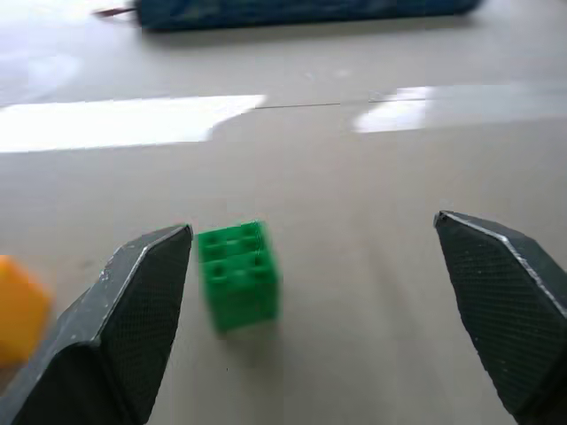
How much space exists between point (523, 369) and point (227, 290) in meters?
0.099

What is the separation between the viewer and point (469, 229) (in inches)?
3.31

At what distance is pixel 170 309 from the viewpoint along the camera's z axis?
8.1cm

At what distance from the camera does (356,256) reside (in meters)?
0.187

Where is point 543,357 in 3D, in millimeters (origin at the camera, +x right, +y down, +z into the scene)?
(46, 25, 61)

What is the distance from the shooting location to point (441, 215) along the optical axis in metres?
0.102

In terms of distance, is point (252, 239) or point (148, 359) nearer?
point (148, 359)

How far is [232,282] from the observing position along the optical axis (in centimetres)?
13.9

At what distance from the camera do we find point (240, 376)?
142mm

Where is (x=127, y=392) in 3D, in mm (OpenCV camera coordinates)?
(-28, 32, 61)

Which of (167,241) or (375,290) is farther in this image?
(375,290)

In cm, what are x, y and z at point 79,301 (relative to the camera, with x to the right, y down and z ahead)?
(-3.6, 1.6, 6.2)

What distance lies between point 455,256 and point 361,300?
0.082 metres

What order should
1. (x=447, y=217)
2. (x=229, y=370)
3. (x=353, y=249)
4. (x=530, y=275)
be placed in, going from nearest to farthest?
(x=530, y=275) < (x=447, y=217) < (x=229, y=370) < (x=353, y=249)

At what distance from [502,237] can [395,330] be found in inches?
3.69

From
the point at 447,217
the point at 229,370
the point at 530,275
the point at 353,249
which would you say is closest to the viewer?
the point at 530,275

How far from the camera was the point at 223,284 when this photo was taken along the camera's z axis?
13.8 centimetres

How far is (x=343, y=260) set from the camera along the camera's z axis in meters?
0.186

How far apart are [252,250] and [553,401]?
112 millimetres

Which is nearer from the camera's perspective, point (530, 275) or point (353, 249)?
point (530, 275)

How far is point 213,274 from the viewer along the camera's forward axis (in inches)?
5.54

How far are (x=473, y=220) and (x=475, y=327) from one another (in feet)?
0.084
